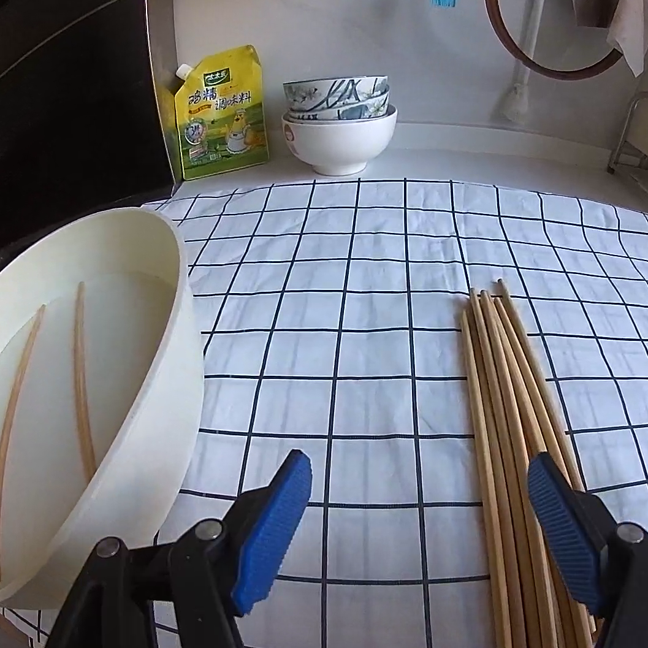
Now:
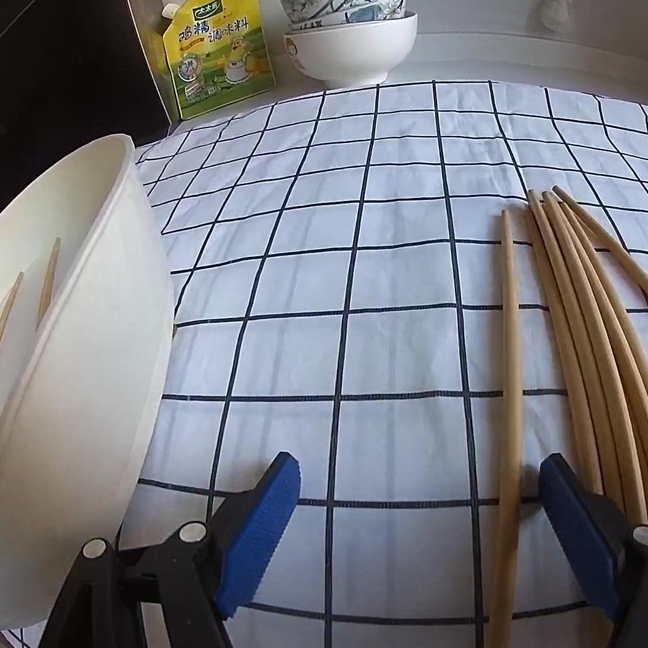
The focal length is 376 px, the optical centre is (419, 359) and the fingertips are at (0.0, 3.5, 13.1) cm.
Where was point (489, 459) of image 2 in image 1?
[432, 480]
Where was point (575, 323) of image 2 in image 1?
[493, 390]
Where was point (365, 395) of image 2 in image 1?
[349, 435]
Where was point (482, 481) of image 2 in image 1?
[427, 495]
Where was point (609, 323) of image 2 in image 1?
[517, 390]
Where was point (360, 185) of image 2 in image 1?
[343, 276]
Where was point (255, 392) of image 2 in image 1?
[270, 431]
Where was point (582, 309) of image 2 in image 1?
[499, 380]
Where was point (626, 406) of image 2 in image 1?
[526, 447]
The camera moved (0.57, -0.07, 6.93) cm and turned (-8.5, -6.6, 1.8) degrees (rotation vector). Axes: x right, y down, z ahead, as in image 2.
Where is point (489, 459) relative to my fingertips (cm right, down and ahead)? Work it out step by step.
Same point in image 1: (432, 480)
Lens distortion: small
With the camera's turn undone = (432, 480) rotated by (8.5, 6.6, -1.8) degrees = (477, 421)
Shift in y = 421 - 459 = -38 px
Pixels from centre = 421 - 359 = 62 px
Depth = (focal length * move down - pixels from centre * move ahead) / shift = (376 * (-0.07) - 62 * 6.93) / (-38) = (-26.32 - 429.66) / (-38) = -455.98 / (-38) = 12.0 cm
Right of the camera = (x - centre x) * depth / focal length = (489 - 419) * 12.0 / 376 = 2.2 cm
Down from the camera = (y - centre y) * depth / focal length = (459 - 359) * 12.0 / 376 = 3.2 cm
From the fingertips = (right, down, depth) - fingertips = (2.2, 3.2, 12.0) - (0.0, 3.5, 13.1) = (2.2, -0.3, -1.1) cm
Would the fingertips close on that exact spot? maybe
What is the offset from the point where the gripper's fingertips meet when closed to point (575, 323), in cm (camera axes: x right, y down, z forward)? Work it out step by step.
Same point in image 1: (493, 390)
Lens distortion: too large to triangulate
Estimated depth ≈ 14.0 cm
Right of the camera ≈ 6.2 cm
Down from the camera ≈ -1.4 cm
From the fingertips = (right, down, depth) - fingertips = (6.2, -1.4, 14.0) - (0.0, 3.5, 13.1) = (6.2, -4.9, 0.9) cm
Would the fingertips close on that exact spot? no
